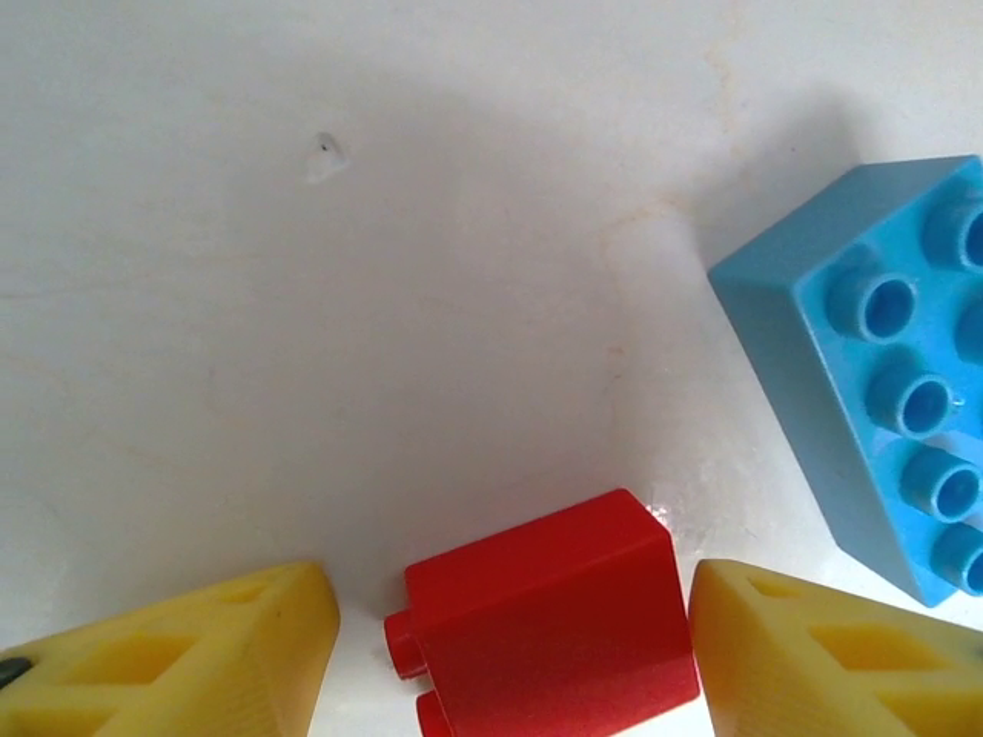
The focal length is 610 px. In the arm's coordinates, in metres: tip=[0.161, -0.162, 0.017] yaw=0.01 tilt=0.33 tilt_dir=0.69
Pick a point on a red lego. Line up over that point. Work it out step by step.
Red lego: pixel (538, 616)
Going straight down, the gripper lands at: (502, 592)
Offset right in the image ≈ 0.002 m
Offset up in the image ≈ 0.003 m
Image right, in the arm's axes = (cos(yaw), sin(yaw)) = (cos(0.01), sin(0.01)) = (1.000, 0.010)
Image up, in the arm's axes = (-sin(yaw), cos(yaw)) = (-0.010, 1.000)
Move = offset right · image right + offset up · image up = 0.002 · (1.000, 0.010) + 0.003 · (-0.010, 1.000) = (0.002, 0.003) m
New position = tip + move = (0.161, -0.162) + (0.002, 0.003) = (0.163, -0.159) m
Distance to move = √(0.002² + 0.003²) = 0.004 m
Lined up to begin with (within 0.02 m)? 0.004 < 0.02, so yes
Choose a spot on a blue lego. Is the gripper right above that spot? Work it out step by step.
Blue lego: pixel (868, 370)
Going straight down, the gripper lands at: (502, 592)
Offset right in the image ≈ 0.049 m
Offset up in the image ≈ 0.036 m
Image right, in the arm's axes = (cos(yaw), sin(yaw)) = (cos(0.01), sin(0.01)) = (1.000, 0.010)
Image up, in the arm's axes = (-sin(yaw), cos(yaw)) = (-0.010, 1.000)
Move = offset right · image right + offset up · image up = 0.049 · (1.000, 0.010) + 0.036 · (-0.010, 1.000) = (0.049, 0.036) m
New position = tip + move = (0.161, -0.162) + (0.049, 0.036) = (0.210, -0.126) m
Distance to move = √(0.049² + 0.036²) = 0.061 m
Lined up (within 0.02 m)? 0.061 ≥ 0.02, so no
